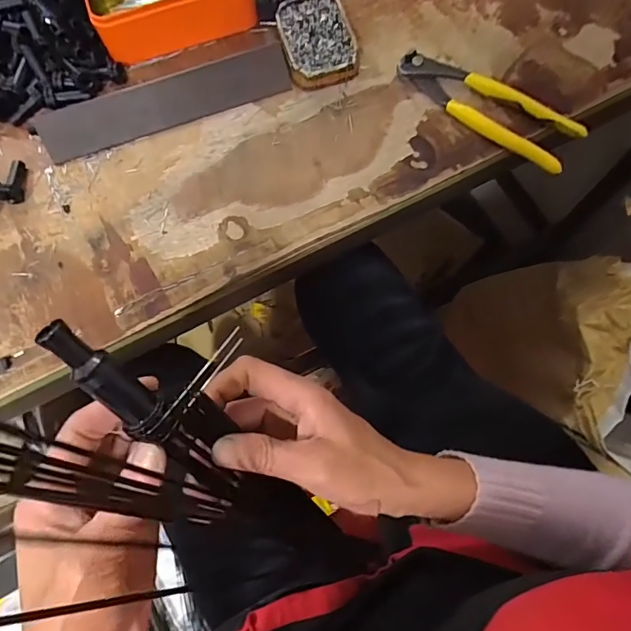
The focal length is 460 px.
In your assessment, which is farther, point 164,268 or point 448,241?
point 448,241

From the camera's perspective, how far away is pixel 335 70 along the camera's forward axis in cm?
39.6

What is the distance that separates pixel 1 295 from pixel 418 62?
0.398m

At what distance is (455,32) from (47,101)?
372mm

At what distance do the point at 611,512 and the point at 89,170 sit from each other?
48.6cm

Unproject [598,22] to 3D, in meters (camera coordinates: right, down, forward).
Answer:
(0.260, -0.270, 0.425)

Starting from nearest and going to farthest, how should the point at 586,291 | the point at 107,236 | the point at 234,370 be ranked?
the point at 234,370 → the point at 107,236 → the point at 586,291

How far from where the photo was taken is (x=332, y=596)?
1.287 ft

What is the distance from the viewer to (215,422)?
247mm

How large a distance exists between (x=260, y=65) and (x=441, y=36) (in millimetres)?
169

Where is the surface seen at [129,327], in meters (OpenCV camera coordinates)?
(-0.145, 0.010, 0.361)

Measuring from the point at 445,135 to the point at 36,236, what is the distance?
0.353 m

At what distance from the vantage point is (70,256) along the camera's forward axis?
378 millimetres

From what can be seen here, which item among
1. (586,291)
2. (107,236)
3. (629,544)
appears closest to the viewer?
(629,544)

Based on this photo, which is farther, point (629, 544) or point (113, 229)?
point (113, 229)

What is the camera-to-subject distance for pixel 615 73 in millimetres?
399

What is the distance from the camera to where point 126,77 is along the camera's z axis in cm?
42.0

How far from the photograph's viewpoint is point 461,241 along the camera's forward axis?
106.5 cm

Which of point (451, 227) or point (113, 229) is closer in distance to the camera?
point (113, 229)

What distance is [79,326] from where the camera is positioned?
0.364 m

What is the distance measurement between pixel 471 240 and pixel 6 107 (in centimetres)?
90.7

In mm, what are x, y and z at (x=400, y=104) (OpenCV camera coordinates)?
(75, -186, 409)

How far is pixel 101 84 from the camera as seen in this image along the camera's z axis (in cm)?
41.3
